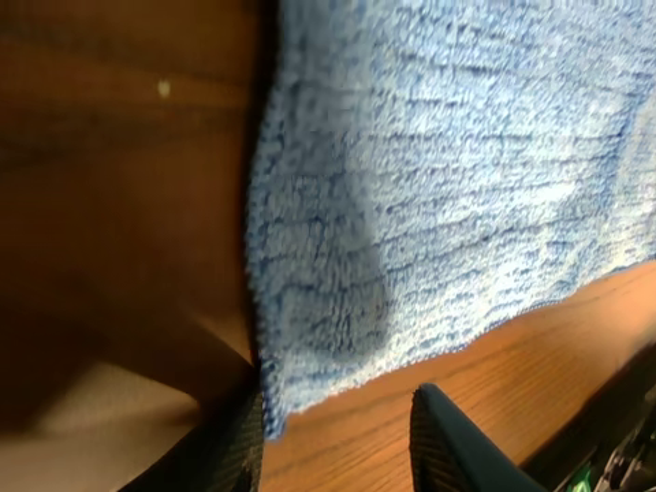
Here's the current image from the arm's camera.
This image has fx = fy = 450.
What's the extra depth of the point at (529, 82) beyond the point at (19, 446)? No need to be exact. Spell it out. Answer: Four centimetres
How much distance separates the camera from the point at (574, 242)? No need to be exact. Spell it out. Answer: Seventeen centimetres
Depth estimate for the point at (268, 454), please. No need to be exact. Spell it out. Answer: Eleven centimetres
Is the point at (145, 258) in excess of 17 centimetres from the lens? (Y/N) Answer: N
